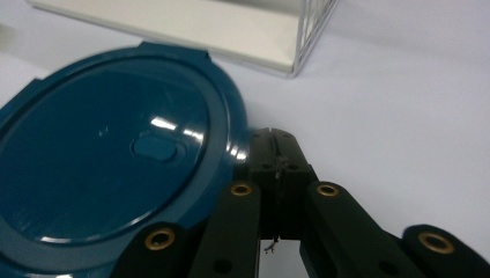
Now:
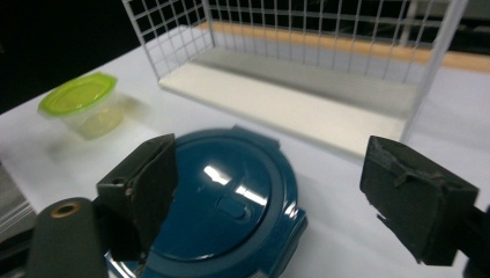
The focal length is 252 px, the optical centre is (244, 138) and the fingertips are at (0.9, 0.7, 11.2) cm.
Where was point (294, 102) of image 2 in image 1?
[199, 11]
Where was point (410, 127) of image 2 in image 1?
[321, 28]
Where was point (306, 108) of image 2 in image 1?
[212, 16]
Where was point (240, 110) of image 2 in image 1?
[139, 27]
